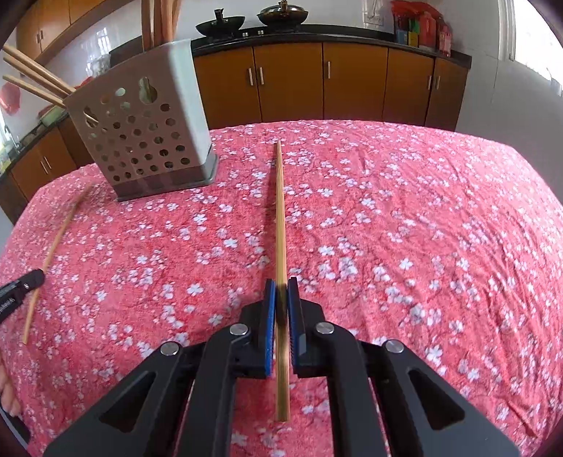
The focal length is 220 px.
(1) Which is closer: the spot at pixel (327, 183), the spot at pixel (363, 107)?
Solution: The spot at pixel (327, 183)
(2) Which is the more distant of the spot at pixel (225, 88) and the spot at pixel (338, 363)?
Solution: The spot at pixel (225, 88)
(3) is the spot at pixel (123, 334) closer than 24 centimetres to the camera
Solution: Yes
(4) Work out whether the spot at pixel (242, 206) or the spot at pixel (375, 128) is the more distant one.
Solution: The spot at pixel (375, 128)
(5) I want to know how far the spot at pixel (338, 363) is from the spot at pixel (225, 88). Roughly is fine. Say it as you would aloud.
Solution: One hundred twenty-nine centimetres
